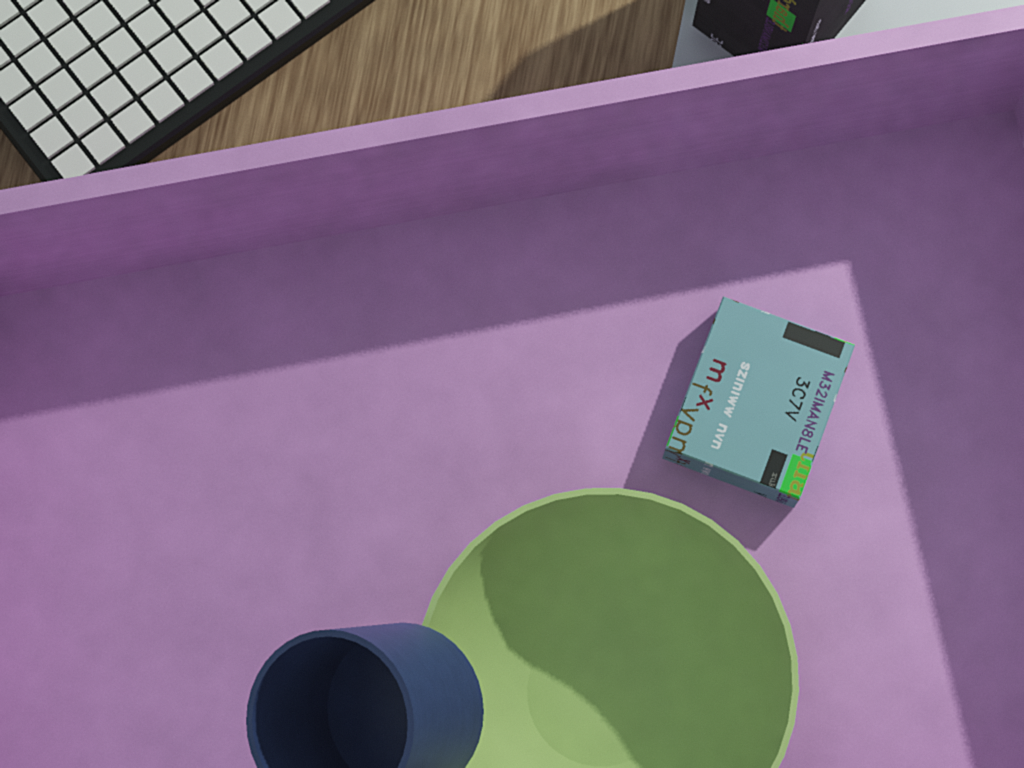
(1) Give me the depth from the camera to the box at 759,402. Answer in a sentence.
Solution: I'd estimate 114.0 cm.
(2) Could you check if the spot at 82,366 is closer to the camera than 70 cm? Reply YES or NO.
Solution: NO
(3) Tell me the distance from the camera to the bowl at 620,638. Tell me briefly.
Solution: Maybe 112.9 cm.
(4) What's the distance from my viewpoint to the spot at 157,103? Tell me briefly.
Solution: Maybe 118.8 cm.
